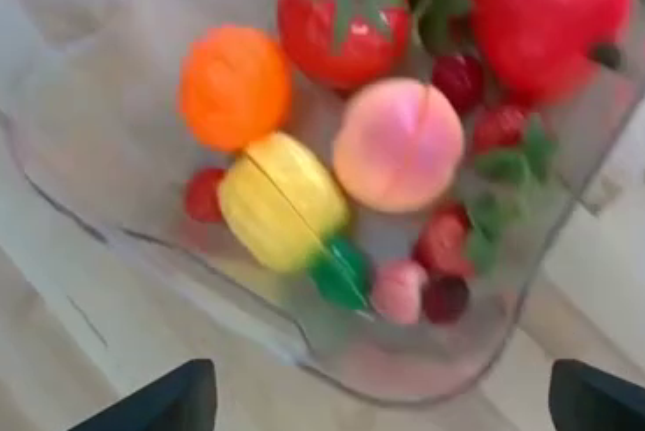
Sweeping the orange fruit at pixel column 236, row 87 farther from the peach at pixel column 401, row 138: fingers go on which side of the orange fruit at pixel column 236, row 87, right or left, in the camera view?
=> Right
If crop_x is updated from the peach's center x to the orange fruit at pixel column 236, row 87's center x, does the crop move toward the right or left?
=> Left
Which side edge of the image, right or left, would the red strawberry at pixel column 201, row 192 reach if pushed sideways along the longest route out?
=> Right
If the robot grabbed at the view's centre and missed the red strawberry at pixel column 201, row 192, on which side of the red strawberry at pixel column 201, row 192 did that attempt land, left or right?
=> Right
